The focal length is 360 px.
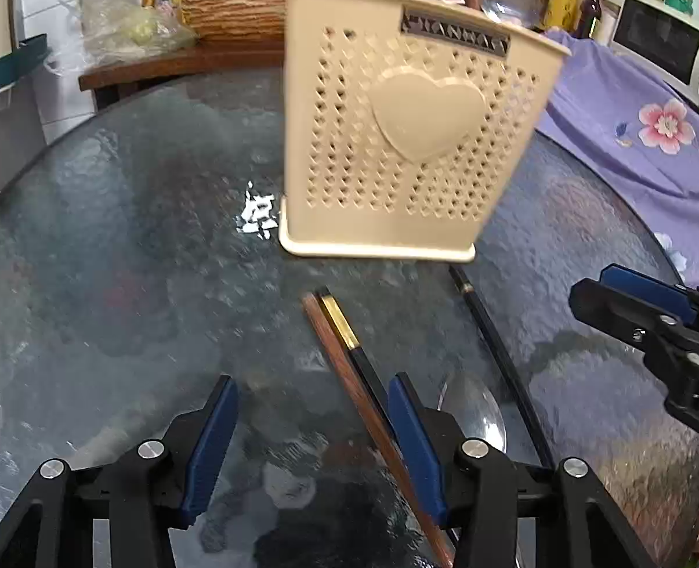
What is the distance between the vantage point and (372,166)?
0.176m

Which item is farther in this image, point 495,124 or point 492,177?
point 492,177

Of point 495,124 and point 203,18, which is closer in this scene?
point 495,124

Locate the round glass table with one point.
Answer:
(83,276)

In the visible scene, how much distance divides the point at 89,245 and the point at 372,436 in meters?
0.218

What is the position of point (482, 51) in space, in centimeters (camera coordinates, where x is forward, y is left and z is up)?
(12.7, -6.2, 10.3)

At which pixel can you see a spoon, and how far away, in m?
(472, 408), 0.143 m

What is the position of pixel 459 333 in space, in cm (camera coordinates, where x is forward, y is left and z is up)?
(19.8, -6.4, -2.8)

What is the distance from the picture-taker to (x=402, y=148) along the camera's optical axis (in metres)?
0.167

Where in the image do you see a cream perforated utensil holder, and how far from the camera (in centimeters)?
[408,130], 15.9 centimeters

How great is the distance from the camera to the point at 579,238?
0.299m

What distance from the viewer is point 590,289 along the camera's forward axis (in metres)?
0.125

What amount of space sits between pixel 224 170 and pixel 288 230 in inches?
4.24

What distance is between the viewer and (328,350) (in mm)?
174

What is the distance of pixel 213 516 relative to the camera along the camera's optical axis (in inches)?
4.49

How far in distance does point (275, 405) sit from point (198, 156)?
238 millimetres

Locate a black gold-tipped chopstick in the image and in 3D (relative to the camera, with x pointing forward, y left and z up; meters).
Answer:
(346, 328), at (0.181, 0.002, -0.023)

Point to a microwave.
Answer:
(680, 43)

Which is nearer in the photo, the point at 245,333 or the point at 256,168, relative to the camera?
the point at 245,333

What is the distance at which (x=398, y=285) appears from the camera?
0.215 m

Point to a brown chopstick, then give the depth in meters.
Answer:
(362, 408), 0.157 meters

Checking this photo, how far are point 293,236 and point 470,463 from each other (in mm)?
169

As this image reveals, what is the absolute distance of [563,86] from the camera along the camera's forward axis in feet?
2.112
